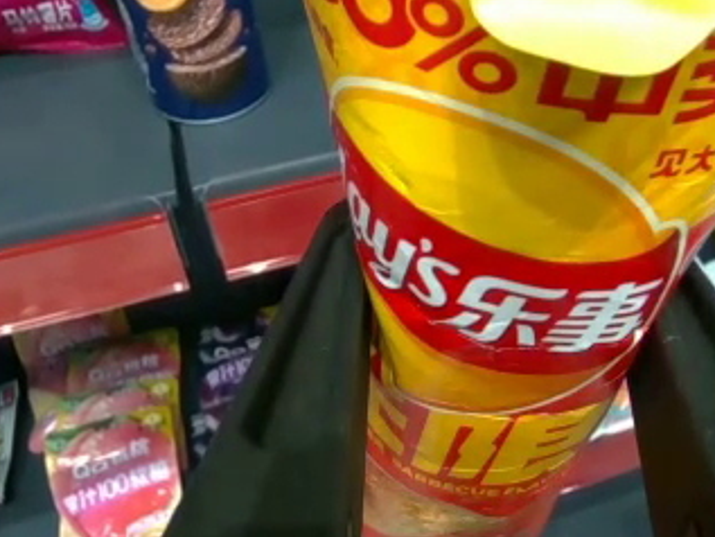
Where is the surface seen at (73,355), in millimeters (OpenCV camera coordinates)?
(-298, 92, 815)

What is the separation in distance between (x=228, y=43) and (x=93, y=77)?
111mm

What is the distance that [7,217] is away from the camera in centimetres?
35.8

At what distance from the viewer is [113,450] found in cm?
70.1

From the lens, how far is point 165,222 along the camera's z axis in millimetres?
357

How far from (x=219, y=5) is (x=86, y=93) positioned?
11.5 cm

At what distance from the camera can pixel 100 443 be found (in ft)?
2.316

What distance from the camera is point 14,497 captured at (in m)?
0.729

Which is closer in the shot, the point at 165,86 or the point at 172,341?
the point at 165,86

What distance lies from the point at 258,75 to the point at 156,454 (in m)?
0.424

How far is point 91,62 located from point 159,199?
14.5 cm

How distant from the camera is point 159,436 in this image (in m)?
0.706

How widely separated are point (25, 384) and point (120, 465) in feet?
0.633

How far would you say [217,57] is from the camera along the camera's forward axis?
375mm

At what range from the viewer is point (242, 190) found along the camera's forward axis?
359mm

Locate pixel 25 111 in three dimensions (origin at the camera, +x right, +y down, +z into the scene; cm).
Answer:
(-18.2, -8.7, 42.5)

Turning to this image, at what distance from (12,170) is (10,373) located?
19.81 inches

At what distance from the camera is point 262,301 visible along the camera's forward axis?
0.827m

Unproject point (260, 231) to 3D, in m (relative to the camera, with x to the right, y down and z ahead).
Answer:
(-0.046, -0.018, 0.363)
